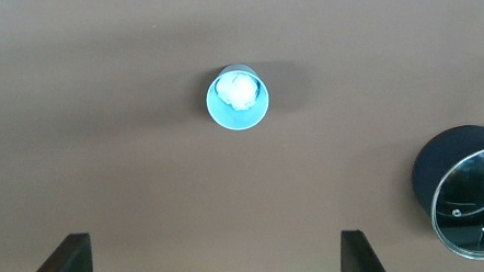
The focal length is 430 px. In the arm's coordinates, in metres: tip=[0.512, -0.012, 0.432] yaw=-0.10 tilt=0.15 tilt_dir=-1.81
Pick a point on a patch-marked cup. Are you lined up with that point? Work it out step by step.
Patch-marked cup: at (238, 98)
Going straight down, the gripper lands at: (241, 41)
Gap right in the image: about -0.005 m
Gap up in the image: about -0.070 m
Image right, in the arm's axes = (cos(yaw), sin(yaw)) = (cos(-0.10), sin(-0.10)) = (0.995, -0.100)
Image up, in the arm's axes = (-sin(yaw), cos(yaw)) = (0.100, 0.995)
Move = gap right * image right + gap up * image up = -0.005 * (0.995, -0.100) + (-0.070) * (0.100, 0.995) = (-0.012, -0.069) m
Target = tip + move = (0.512, -0.012) + (-0.012, -0.069) = (0.500, -0.081) m
Length of the move = sqrt((-0.012)^2 + (-0.069)^2) = 0.070 m
Lined up (within 0.02 m)? 0.070 >= 0.02, so no
